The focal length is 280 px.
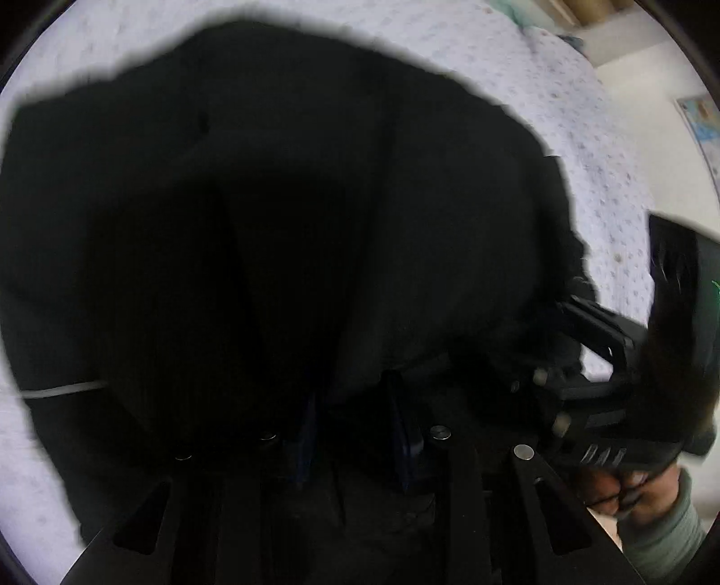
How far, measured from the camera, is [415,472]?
0.067 meters

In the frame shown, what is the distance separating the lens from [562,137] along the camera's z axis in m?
0.370

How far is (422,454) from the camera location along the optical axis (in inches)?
2.86

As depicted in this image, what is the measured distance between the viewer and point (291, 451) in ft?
0.234

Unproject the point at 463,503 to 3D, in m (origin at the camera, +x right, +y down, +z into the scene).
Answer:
(0.025, 0.045, 0.048)

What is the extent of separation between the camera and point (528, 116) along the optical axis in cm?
31.2

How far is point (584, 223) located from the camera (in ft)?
1.182

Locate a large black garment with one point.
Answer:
(279, 216)

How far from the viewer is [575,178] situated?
36.8cm

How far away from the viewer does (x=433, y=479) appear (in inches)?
2.49
